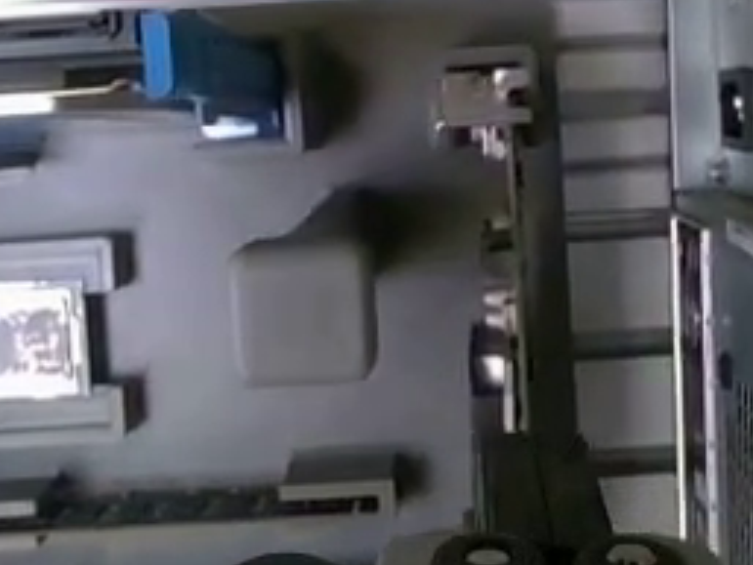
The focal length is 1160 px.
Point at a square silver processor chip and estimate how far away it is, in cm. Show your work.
Location: (24, 323)
Opposite edges: (22, 283), (32, 400)
Span in the image = sqrt((32 - 22)^2 + (400 - 283)^2) = 117 px
Physical span ≈ 3.7 cm
Distance = focal length * physical span / span in the image = 1160 * 3.7 / 117 = 36.7 cm
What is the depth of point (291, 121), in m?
0.335
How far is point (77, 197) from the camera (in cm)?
37.2
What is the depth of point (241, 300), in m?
0.237
